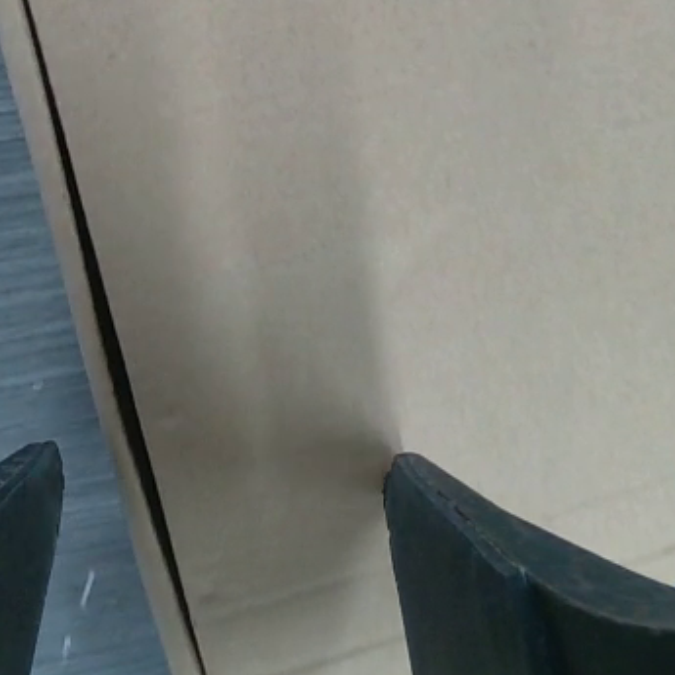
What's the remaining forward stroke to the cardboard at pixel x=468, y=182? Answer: About 4.6 cm.
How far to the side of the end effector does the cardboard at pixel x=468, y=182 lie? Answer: Right: 5.1 cm.
